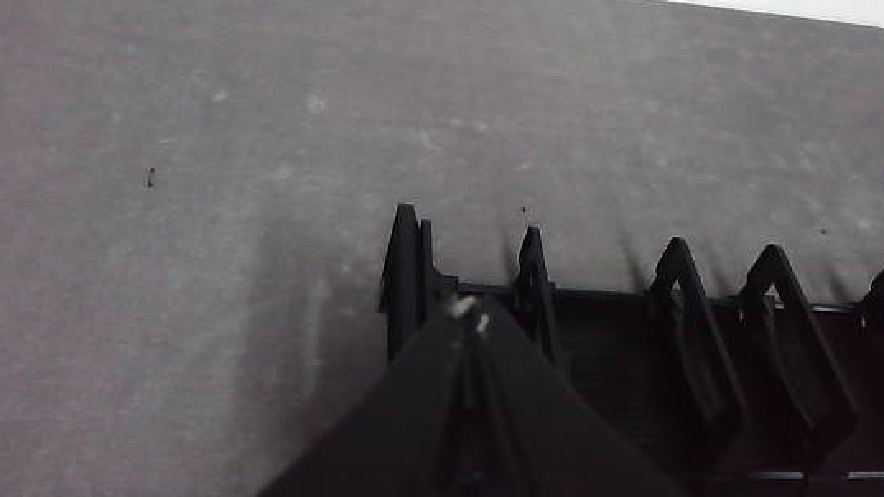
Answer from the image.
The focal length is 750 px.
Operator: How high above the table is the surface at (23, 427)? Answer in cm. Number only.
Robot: 0.0
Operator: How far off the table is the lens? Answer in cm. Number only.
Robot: 35.7
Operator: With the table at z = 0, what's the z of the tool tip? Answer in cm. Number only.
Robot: 25.3
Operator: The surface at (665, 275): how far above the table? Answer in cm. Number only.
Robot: 5.1
